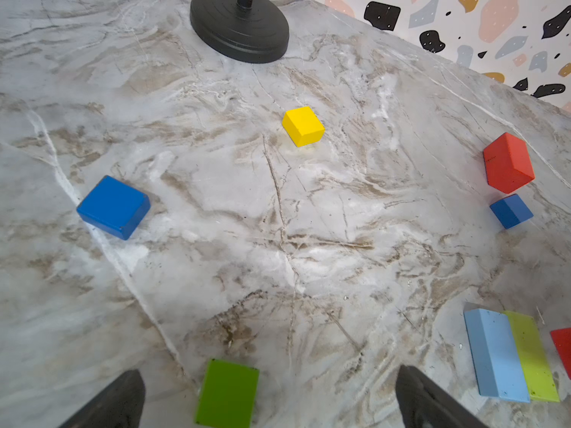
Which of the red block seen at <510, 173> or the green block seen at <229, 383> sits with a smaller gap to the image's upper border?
The red block.

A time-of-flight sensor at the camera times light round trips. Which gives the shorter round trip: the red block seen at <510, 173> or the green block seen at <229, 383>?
The green block.

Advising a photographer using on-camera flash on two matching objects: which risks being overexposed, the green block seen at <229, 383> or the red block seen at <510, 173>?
The green block.

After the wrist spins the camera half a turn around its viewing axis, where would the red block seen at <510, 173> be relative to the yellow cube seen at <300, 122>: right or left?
Left.

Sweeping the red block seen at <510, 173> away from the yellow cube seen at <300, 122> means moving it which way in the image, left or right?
Right.

